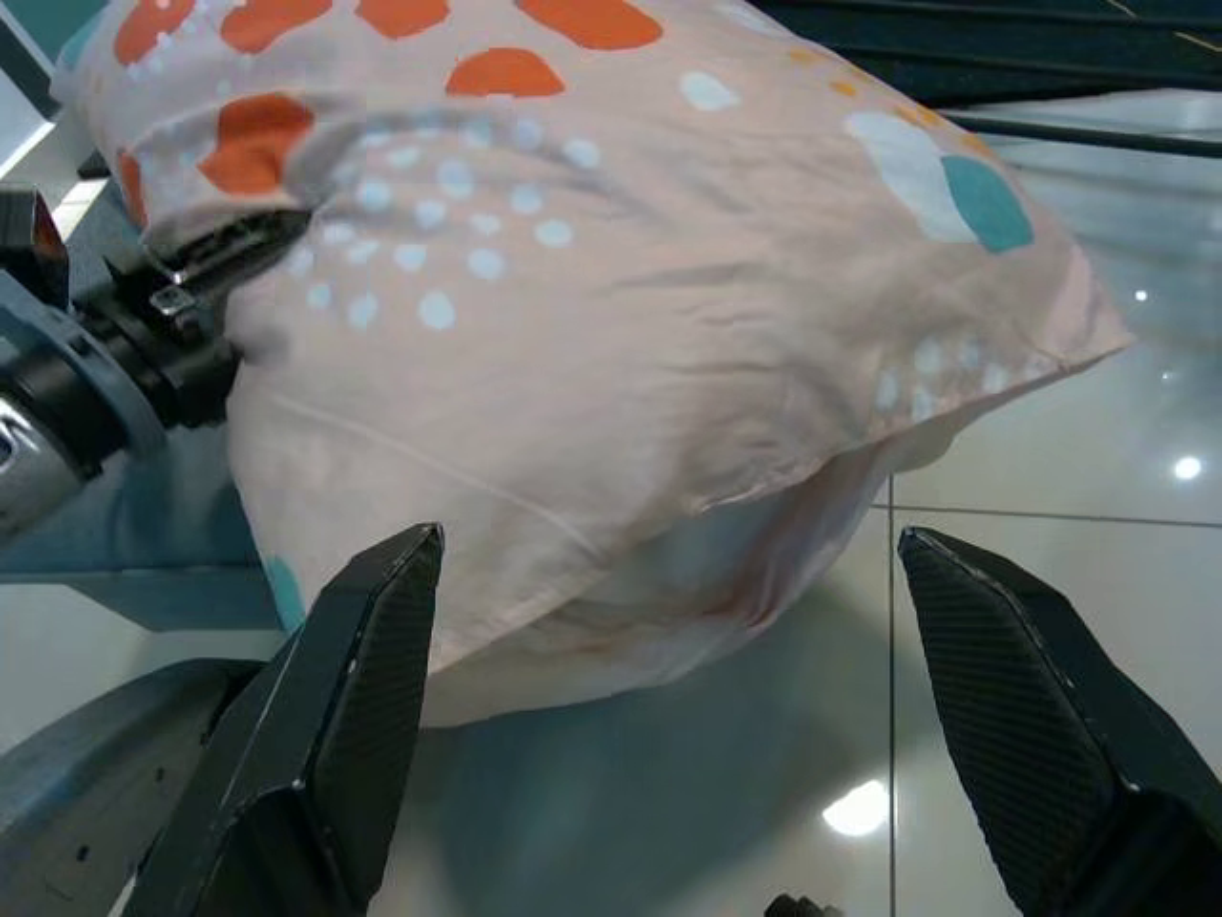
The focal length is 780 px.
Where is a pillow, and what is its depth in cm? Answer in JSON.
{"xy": [631, 325], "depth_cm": 25.0}
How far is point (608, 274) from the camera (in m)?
0.26
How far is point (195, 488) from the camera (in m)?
0.40
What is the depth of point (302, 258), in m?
0.29
